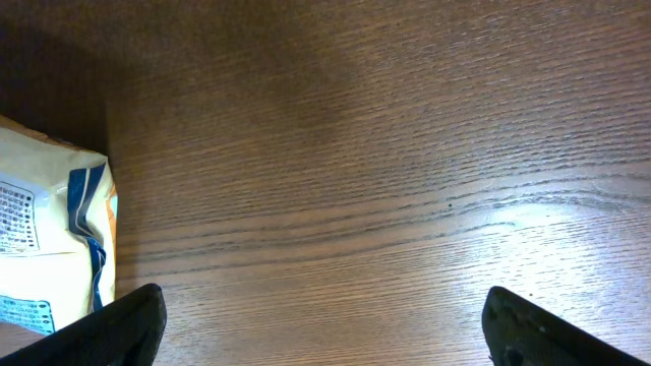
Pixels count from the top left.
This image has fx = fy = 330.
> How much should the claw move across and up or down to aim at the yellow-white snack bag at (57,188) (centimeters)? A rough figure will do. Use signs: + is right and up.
-11, 1
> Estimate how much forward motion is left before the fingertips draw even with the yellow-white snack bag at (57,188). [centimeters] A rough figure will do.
5
